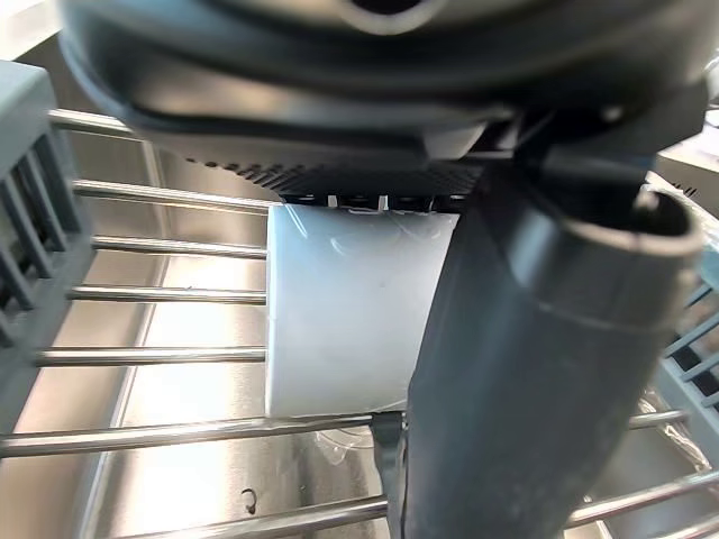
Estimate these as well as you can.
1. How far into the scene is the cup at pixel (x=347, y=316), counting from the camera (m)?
~0.092 metres
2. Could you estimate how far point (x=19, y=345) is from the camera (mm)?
~116 millimetres
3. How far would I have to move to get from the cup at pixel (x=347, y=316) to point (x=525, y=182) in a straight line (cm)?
~5.8 centimetres
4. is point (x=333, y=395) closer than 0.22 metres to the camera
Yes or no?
Yes
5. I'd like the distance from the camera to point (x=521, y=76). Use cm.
~4.2 centimetres
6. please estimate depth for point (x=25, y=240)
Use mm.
~121 millimetres
